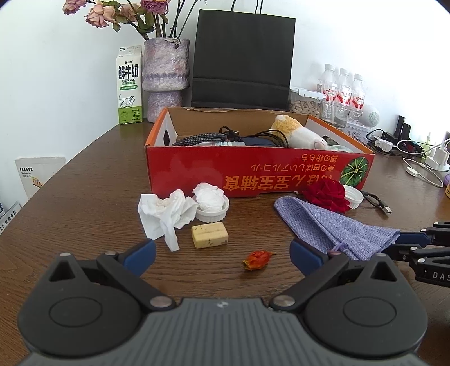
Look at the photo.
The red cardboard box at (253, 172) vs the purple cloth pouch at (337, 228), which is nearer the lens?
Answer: It's the purple cloth pouch.
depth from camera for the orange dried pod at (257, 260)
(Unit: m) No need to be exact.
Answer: That's 0.17 metres.
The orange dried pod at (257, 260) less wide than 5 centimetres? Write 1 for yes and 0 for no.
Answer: 1
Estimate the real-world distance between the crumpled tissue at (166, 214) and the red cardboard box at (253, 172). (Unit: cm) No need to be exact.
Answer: Approximately 11 centimetres.
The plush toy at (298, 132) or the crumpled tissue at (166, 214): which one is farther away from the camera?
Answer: I think the plush toy.
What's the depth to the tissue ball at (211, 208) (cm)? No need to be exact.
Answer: Depth: 21 centimetres.
